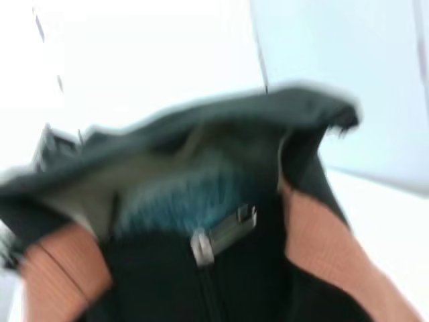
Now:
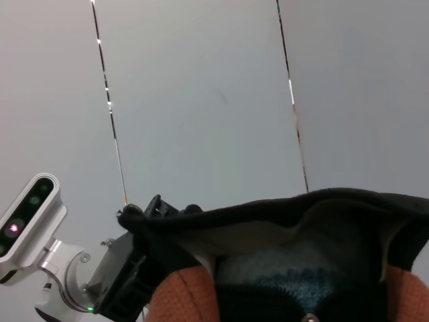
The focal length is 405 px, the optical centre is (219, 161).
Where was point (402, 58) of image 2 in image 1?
out of view
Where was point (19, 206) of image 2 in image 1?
out of view
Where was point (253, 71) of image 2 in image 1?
out of view
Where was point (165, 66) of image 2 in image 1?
out of view
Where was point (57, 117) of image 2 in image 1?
out of view
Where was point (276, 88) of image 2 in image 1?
out of view
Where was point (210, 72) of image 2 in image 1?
out of view
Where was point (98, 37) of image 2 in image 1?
out of view
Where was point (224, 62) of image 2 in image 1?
out of view
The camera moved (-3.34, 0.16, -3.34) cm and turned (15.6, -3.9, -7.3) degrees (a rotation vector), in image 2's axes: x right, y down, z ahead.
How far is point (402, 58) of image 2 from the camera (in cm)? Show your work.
Same point in image 1: out of view, so can't triangulate
Depth ≈ 67.0 cm
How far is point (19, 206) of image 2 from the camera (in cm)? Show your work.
Same point in image 1: out of view, so can't triangulate
Depth ≈ 33.3 cm
